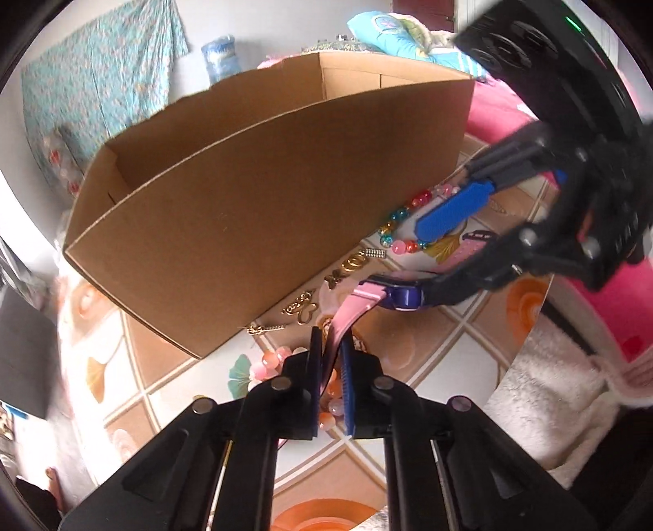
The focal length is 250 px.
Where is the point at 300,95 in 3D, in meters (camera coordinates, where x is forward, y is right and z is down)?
(0.271, -0.035, -0.240)

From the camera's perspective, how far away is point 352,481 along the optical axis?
8.8cm

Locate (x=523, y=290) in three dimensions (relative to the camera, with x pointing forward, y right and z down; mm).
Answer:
(135, 137, 10)

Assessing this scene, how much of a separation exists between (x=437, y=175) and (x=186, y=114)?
266mm

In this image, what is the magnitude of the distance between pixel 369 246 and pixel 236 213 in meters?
0.102

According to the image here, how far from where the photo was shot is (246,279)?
0.127 meters

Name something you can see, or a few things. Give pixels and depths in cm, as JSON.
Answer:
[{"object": "open cardboard box", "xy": [253, 204], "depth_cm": 9.9}]

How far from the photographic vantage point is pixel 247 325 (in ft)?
0.491

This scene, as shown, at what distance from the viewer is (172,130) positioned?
0.204m

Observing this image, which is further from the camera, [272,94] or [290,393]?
[272,94]

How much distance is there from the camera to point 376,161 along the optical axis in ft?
0.429

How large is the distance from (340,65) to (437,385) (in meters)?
0.357

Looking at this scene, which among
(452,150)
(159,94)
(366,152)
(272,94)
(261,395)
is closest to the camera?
(261,395)

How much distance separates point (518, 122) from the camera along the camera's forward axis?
266 millimetres

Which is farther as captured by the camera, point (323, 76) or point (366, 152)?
point (323, 76)

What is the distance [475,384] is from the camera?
0.359 feet

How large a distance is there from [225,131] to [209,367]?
10.25 inches

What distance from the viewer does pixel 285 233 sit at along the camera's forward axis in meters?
0.124
